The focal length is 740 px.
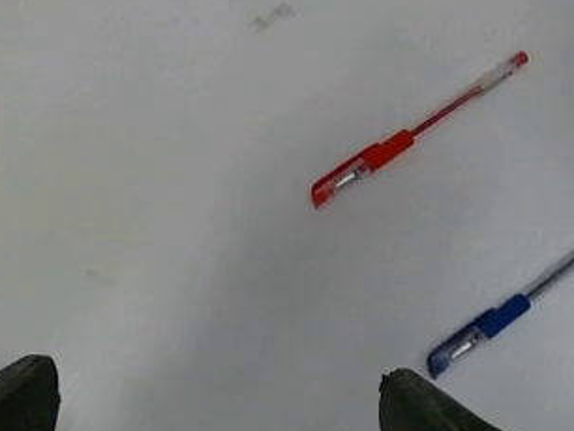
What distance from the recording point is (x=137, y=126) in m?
0.401

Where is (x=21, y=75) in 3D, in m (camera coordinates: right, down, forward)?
(-0.145, -0.075, 0.403)

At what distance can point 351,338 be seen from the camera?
0.383 m

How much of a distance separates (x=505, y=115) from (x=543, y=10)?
6.9cm

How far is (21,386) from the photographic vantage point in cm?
12.2

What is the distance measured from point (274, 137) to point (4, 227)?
0.497 feet

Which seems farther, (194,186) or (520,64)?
(520,64)

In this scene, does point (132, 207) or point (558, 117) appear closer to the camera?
point (132, 207)

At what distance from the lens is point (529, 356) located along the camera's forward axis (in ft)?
1.281

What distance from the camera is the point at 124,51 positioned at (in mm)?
412

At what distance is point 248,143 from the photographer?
1.330ft

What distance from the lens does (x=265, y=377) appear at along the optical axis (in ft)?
1.225

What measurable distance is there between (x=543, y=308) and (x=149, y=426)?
0.217 metres

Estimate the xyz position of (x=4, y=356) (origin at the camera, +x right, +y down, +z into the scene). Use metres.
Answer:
(-0.144, 0.072, 0.363)

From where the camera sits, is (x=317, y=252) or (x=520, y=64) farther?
(x=520, y=64)

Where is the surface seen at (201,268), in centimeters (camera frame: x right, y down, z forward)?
(-4.5, 2.9, 38.5)

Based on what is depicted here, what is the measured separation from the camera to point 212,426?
1.195 ft

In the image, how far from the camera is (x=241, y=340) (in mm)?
377

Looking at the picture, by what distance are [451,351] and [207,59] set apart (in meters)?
0.206

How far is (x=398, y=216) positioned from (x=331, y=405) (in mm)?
108

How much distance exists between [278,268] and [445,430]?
287 mm
